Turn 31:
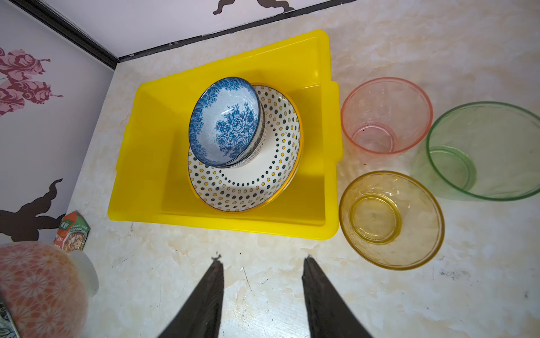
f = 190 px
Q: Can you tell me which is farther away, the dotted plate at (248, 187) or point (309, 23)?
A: point (309, 23)
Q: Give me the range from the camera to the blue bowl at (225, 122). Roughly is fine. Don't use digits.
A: thirty-one centimetres
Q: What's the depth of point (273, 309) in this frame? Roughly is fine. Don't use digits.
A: twenty-eight centimetres
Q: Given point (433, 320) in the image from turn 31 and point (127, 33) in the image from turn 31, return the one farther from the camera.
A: point (127, 33) in the image from turn 31
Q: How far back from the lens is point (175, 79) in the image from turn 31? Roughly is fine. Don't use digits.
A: thirty-four centimetres
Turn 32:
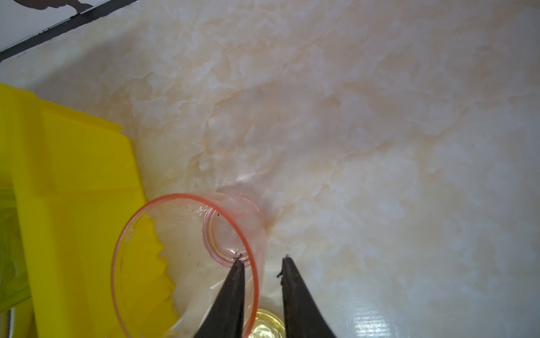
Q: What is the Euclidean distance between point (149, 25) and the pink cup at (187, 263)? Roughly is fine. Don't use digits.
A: twenty-five centimetres
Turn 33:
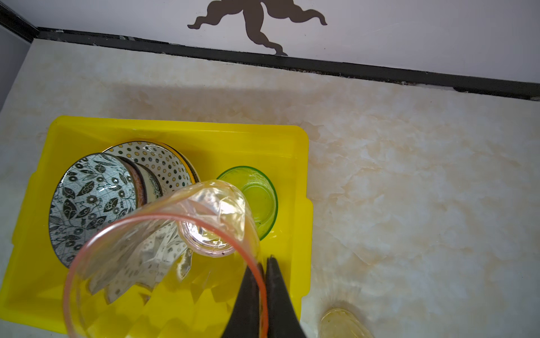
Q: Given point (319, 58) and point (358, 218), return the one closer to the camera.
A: point (358, 218)
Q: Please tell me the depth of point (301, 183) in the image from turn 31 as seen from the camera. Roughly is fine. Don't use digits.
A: thirty centimetres
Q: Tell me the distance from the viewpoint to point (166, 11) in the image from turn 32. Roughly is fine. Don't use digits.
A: twenty-two centimetres
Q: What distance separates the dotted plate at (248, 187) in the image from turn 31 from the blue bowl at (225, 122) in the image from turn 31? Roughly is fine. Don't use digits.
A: ten centimetres
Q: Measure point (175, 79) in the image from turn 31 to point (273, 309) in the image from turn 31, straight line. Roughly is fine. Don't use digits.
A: thirty-nine centimetres
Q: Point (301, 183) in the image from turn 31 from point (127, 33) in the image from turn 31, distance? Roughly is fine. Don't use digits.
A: sixty-seven centimetres
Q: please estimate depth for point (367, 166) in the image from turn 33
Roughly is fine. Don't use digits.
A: thirty centimetres
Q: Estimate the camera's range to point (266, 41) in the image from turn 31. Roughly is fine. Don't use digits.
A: forty-one centimetres
